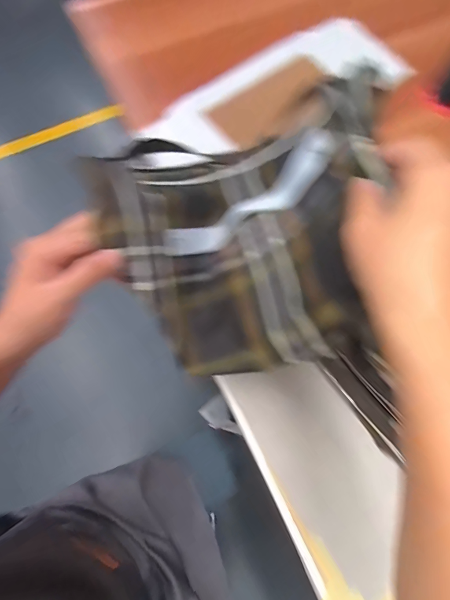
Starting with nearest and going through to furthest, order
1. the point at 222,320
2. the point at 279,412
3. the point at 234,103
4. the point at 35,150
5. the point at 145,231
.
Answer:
1. the point at 145,231
2. the point at 222,320
3. the point at 279,412
4. the point at 234,103
5. the point at 35,150

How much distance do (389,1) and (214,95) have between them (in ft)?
1.423

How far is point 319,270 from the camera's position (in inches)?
11.08

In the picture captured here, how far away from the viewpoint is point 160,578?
42.8 cm

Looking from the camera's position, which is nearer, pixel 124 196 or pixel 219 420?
pixel 124 196

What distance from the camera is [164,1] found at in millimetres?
558

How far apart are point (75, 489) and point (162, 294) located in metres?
0.400

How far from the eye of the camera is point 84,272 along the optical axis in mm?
256

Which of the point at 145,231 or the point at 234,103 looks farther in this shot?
the point at 234,103

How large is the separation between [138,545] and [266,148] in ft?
1.682

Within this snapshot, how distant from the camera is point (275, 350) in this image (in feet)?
0.985

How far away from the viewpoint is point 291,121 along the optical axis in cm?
34.8

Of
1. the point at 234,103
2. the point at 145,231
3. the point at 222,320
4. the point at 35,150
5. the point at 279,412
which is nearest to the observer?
the point at 145,231

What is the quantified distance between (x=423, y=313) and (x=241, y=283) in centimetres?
18.5

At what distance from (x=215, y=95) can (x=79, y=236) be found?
1.229ft

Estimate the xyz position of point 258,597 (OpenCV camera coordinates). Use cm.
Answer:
(7.6, 67.8, 77.4)

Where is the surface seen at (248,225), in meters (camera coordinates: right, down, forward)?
(0.024, -0.075, 0.340)

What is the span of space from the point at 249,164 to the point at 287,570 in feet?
2.903

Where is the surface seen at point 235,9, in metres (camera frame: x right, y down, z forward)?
(0.018, -0.505, 0.590)

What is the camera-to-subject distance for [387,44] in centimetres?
55.5

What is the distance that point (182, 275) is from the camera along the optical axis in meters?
0.320

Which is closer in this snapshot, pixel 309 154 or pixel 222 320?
pixel 309 154

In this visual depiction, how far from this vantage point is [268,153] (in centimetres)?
36.4
